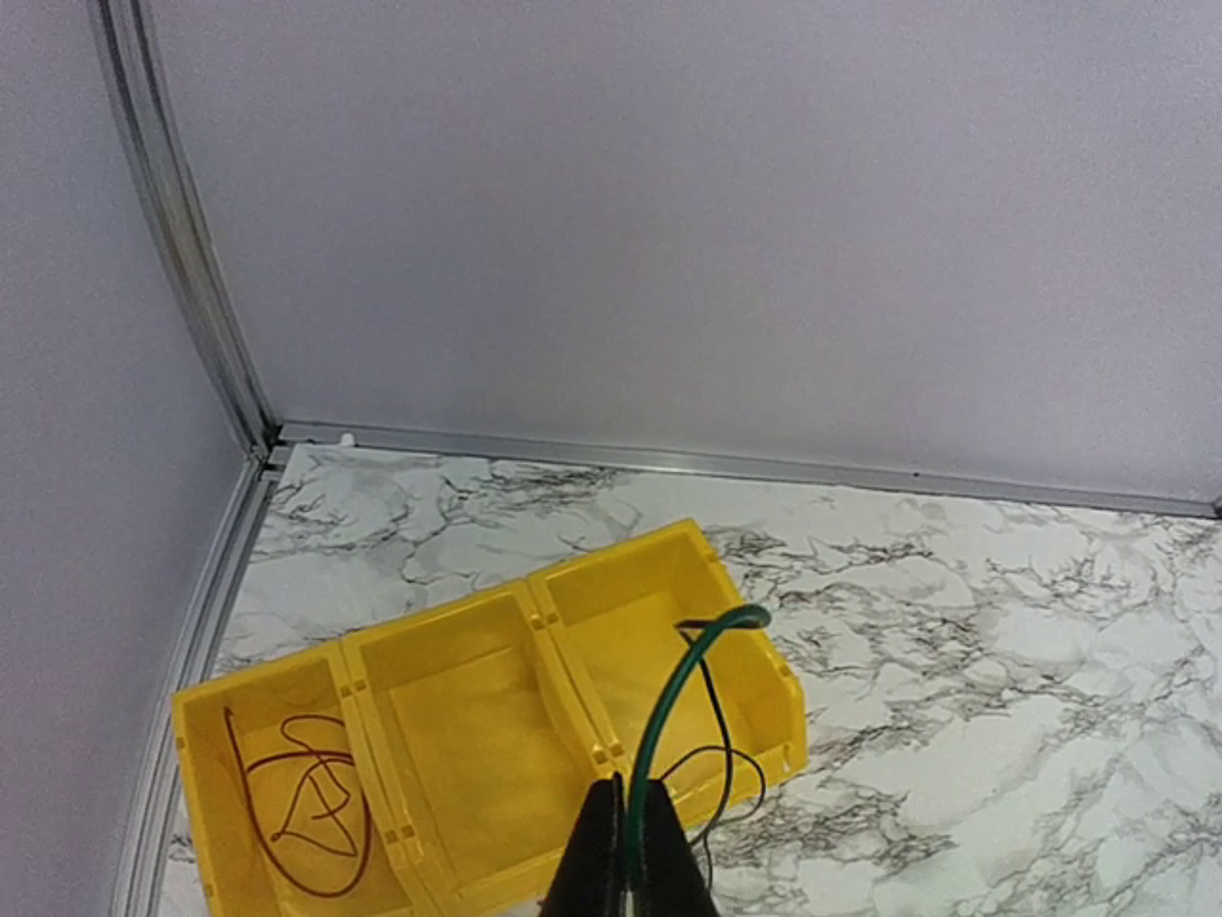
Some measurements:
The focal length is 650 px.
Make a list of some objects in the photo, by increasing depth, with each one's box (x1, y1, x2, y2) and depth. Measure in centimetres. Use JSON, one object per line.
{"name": "yellow plastic bin", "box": [172, 644, 437, 917], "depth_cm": 34.0}
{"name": "yellow plastic bin", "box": [342, 583, 611, 915], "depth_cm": 39.0}
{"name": "yellow plastic bin", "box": [527, 520, 808, 823], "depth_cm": 46.3}

